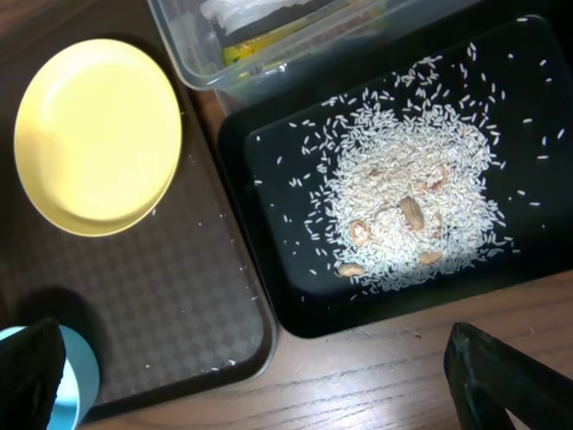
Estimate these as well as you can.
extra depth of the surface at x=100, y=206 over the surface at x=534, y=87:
7 centimetres
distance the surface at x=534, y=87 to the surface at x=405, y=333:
21 centimetres
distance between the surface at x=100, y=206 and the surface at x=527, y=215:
37 centimetres
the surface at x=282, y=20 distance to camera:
33 centimetres
